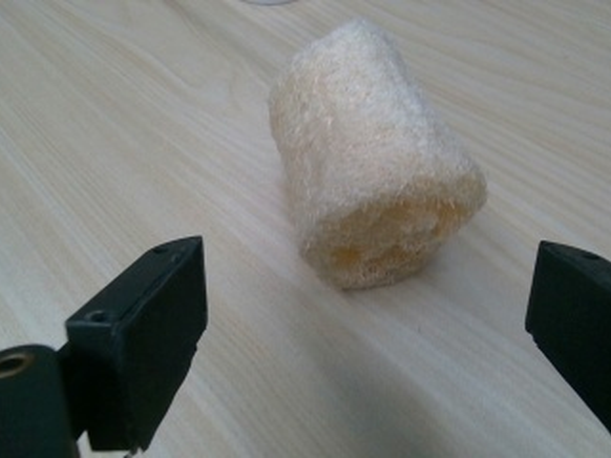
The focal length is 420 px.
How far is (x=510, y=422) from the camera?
0.14 m

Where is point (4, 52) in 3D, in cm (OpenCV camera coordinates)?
(-17.1, -10.1, 24.3)

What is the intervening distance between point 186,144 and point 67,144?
5.8cm

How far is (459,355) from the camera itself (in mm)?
148

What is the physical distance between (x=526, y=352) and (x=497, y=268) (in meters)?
0.03

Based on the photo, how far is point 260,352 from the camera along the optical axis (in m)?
0.15

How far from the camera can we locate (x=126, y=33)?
0.818 feet

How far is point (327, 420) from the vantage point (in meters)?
0.14

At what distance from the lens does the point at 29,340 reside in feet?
0.52

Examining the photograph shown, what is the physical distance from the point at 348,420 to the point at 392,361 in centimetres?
2.6

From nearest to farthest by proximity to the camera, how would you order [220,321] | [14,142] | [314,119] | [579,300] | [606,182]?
[579,300]
[314,119]
[220,321]
[606,182]
[14,142]

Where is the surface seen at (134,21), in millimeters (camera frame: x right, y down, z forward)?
(-103, -126, 255)

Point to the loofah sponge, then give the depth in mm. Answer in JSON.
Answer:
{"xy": [371, 191], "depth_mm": 114}

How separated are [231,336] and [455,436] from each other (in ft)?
0.28

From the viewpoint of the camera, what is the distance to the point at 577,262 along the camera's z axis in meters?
0.08

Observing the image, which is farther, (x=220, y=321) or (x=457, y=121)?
(x=457, y=121)

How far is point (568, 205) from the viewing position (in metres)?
0.18

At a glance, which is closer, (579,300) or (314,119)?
(579,300)
